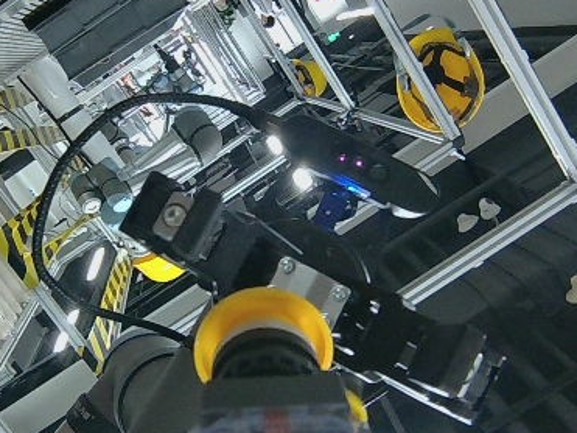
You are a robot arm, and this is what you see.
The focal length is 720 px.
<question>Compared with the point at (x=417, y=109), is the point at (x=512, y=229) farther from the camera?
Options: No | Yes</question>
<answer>No</answer>
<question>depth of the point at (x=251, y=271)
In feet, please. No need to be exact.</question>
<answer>1ft</answer>
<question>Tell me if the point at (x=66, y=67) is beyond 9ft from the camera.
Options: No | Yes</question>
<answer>No</answer>
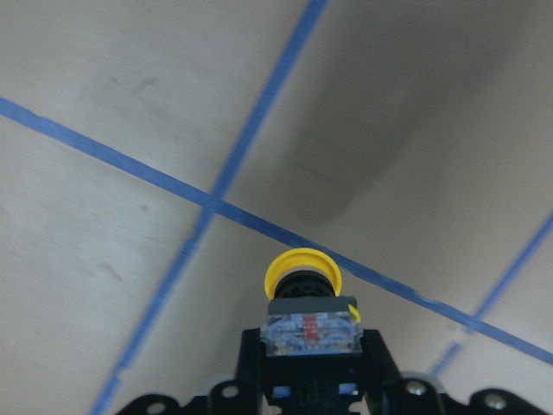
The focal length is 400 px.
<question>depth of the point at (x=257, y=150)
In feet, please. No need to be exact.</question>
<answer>1ft</answer>
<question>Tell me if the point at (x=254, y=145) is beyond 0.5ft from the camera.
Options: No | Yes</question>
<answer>Yes</answer>
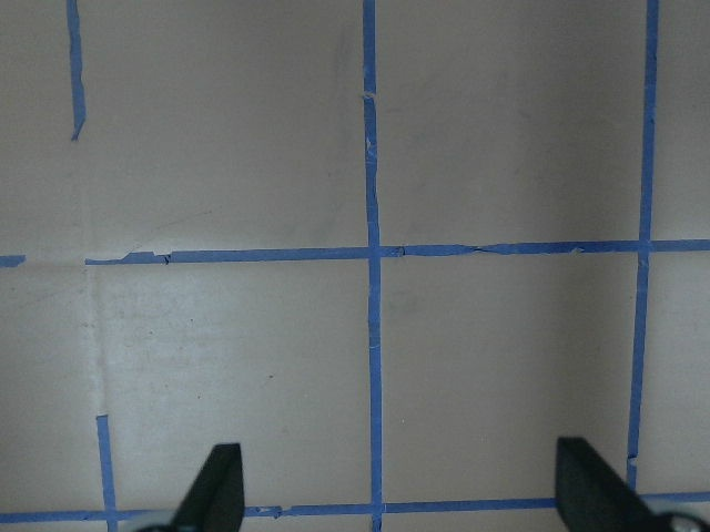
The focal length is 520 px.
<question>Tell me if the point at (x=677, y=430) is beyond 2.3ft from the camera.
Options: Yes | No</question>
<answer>No</answer>
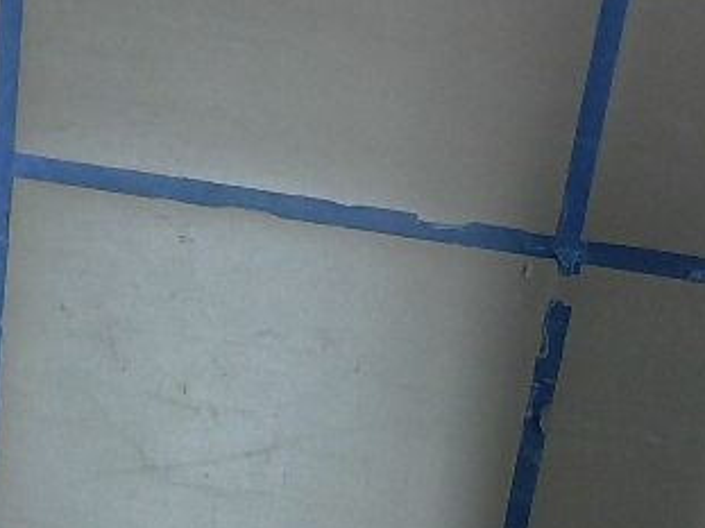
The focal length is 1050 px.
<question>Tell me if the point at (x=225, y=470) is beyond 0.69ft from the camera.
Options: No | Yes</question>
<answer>Yes</answer>
